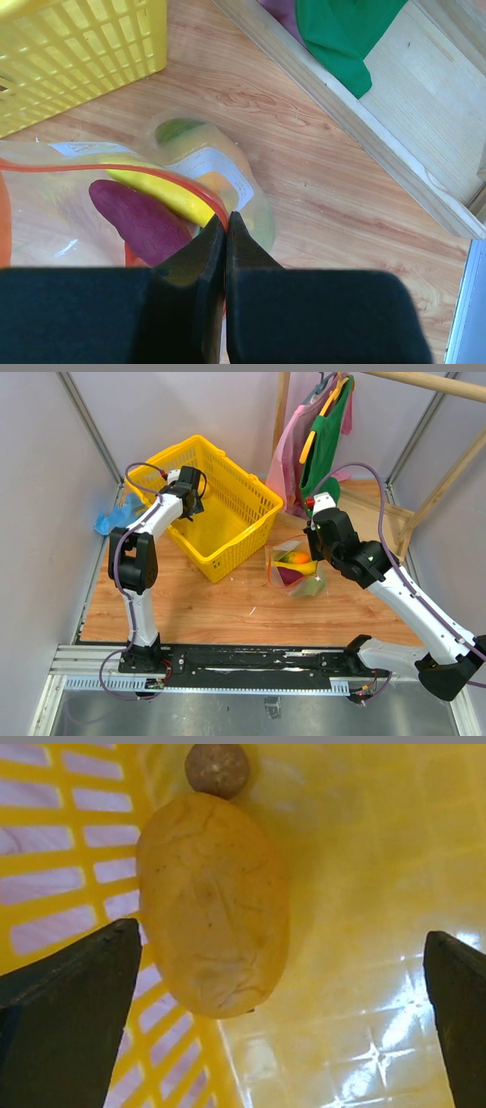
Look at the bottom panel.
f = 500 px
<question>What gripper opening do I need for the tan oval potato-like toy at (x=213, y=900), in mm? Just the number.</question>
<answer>57</answer>
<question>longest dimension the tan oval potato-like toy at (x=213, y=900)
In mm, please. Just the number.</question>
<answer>86</answer>
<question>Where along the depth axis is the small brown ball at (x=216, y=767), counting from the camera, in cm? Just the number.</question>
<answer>21.3</answer>
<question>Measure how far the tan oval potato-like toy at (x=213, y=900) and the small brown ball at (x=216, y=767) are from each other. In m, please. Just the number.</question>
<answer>0.063</answer>
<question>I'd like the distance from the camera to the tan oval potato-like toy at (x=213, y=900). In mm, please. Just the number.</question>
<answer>183</answer>
